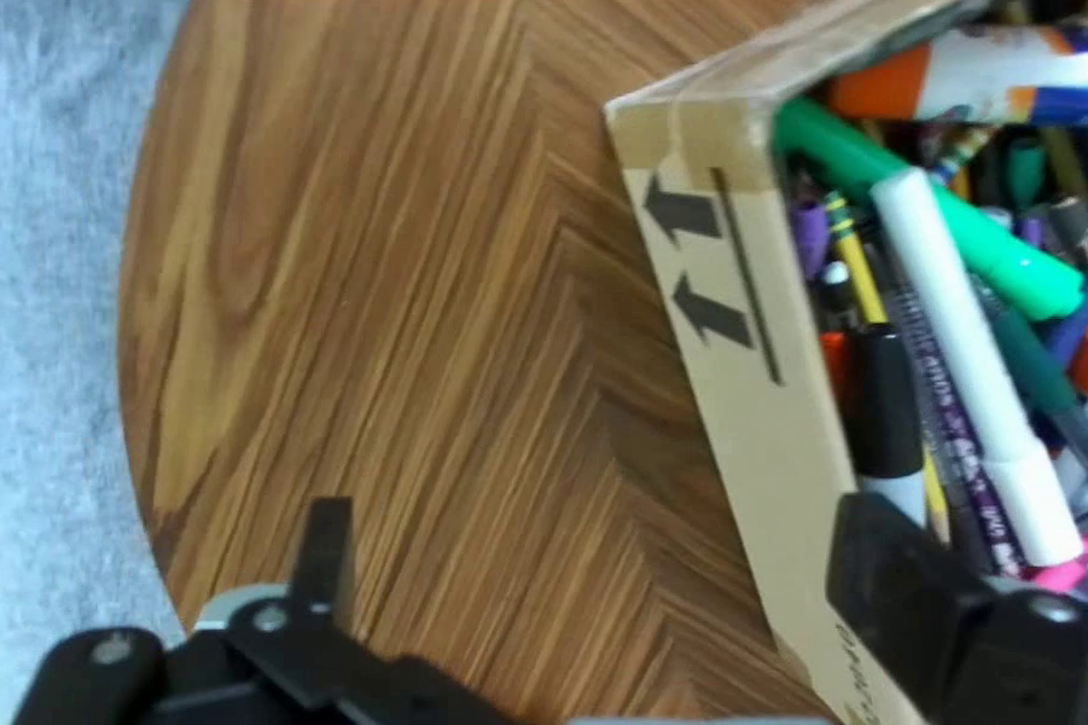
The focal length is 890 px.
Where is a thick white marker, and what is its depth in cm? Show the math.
Location: (975, 367)
Edge pixels: (898, 176), (1055, 563)
Size in pixels = sqrt((1055 - 898)**2 + (563 - 176)**2) = 418 px
Real size ~ 13.2 cm
Distance from the camera = focal length * real size / size in pixels = 890 * 13.2 / 418 = 28.1 cm
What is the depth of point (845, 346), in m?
0.27
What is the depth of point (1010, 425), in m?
0.28
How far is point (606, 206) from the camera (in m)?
0.30
